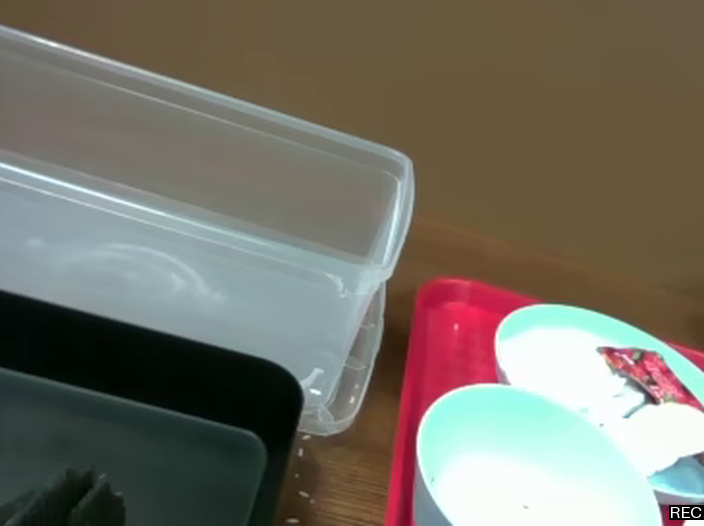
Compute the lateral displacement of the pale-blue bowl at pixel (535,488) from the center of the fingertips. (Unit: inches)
right 2.5 inches
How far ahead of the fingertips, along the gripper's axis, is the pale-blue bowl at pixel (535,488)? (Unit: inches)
roughly 7.3 inches
